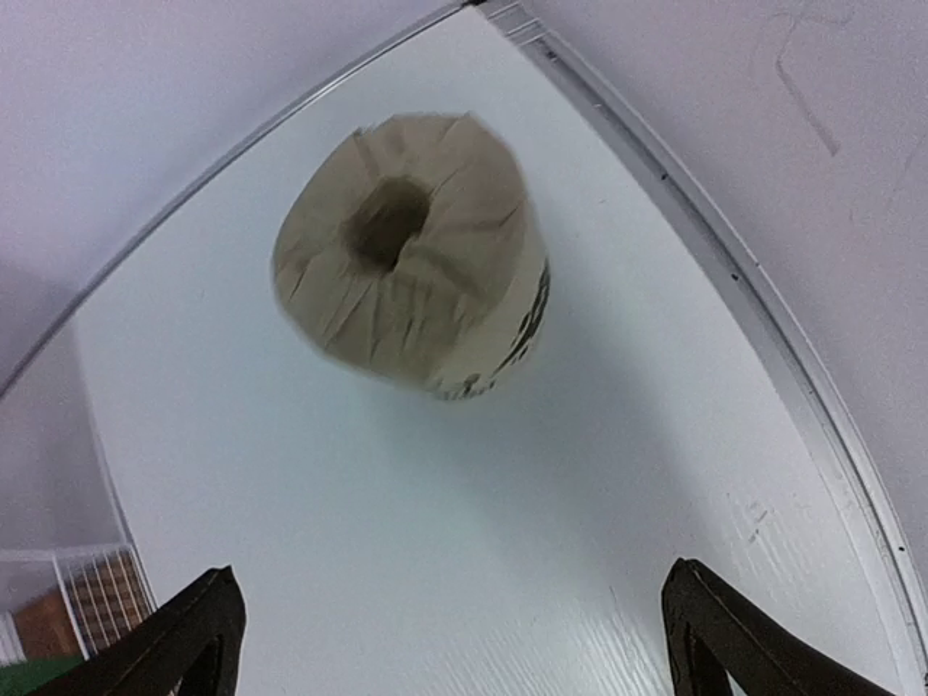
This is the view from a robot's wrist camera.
For alignment with the tan cylindrical roll at (411,261), would you move the gripper left or right?
left

In the wrist camera's image, what's the vertical gap between the tan cylindrical roll at (411,261) and the gripper's pointing direction?
up: 3.9 centimetres

Please estimate how far the tan cylindrical roll at (411,261) lies ahead of the gripper tips along its pointing axis.
~10.7 centimetres

